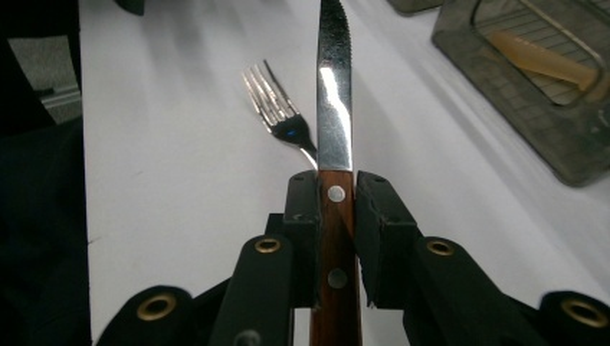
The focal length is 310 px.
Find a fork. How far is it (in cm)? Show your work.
Pixel: (285, 123)
Endpoints: (266, 129), (296, 109)
Size in the image = sqrt((296 - 266)^2 + (129 - 109)^2) = 36 px
Real size ≈ 2.6 cm
Distance = focal length * real size / size in the image = 310 * 2.6 / 36 = 22.4 cm
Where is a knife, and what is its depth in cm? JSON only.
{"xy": [335, 316], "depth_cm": 7.9}
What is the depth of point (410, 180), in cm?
18.3
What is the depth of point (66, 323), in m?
0.216
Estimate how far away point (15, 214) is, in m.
0.254
